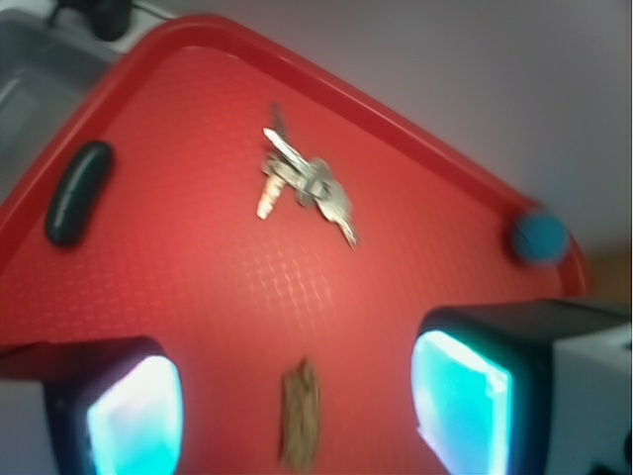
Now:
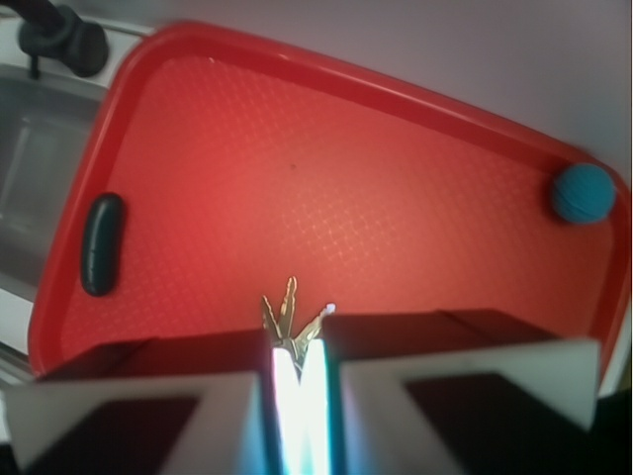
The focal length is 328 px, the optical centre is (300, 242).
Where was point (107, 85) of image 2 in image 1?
[124, 50]
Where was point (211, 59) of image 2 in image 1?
[233, 56]
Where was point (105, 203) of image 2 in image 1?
[97, 149]
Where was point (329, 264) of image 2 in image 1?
[313, 261]
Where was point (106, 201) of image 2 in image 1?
[98, 148]
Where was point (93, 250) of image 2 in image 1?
[68, 195]
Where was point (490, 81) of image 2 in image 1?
[470, 127]
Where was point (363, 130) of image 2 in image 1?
[359, 148]
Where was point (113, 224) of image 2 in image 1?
[97, 174]
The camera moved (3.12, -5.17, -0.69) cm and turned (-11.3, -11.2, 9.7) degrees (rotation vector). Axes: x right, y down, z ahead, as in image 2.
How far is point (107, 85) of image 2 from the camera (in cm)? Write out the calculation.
Same point in image 1: (124, 50)
Lens distortion: too large to triangulate
Depth by eye ≈ 23.4 cm
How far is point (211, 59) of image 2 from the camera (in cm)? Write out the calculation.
Same point in image 1: (233, 56)
Lens distortion: small
Corrected for the turn = (233, 56) rotated by (11.3, 11.2, -9.7) degrees = (254, -22)
Disparity in y = -22 - 59 = -81 px
Pixels from centre = -22 - 242 = -264 px
Depth = (focal length · move down - pixels from centre · move ahead) / disparity = (328 · (-5.17) - (-264) · (-0.69)) / (-81) = (-1695.76 - 182.16) / (-81) = -1877.92 / (-81) = 23.2 cm
